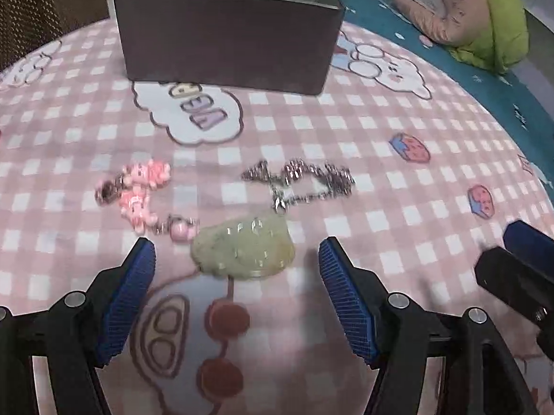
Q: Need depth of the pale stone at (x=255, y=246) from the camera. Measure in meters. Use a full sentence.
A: Seen from the camera, the pale stone at (x=255, y=246) lies at a depth of 0.12 meters.
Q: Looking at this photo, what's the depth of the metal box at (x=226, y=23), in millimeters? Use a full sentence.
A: From the lens, the metal box at (x=226, y=23) is about 163 millimeters away.
